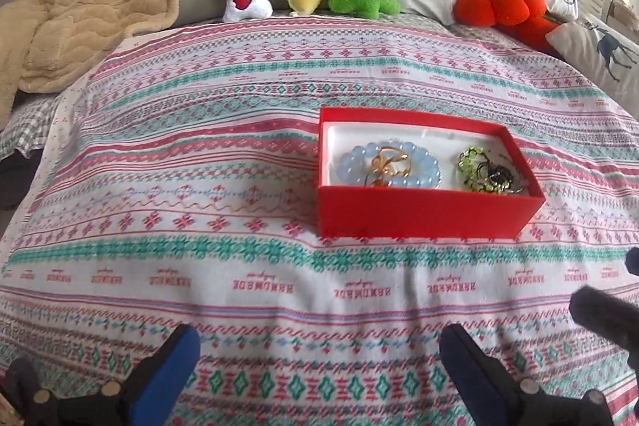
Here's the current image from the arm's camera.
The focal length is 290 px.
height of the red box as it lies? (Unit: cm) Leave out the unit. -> 4.6
